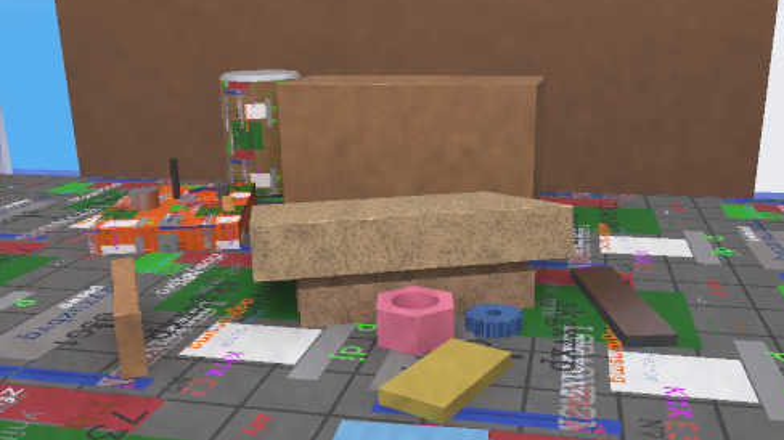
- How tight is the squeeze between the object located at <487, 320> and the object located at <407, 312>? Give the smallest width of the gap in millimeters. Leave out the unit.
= 7
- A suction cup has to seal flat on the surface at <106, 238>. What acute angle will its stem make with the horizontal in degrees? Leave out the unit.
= 0
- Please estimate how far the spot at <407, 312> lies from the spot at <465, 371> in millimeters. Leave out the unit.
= 49
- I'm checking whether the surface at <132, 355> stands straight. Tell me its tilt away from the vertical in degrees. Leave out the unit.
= 0
